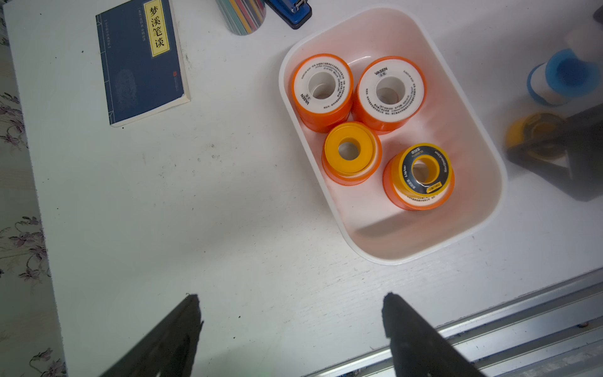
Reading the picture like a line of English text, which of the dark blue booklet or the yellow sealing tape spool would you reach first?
the dark blue booklet
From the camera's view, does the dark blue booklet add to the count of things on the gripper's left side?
yes
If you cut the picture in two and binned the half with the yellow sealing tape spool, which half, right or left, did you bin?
right
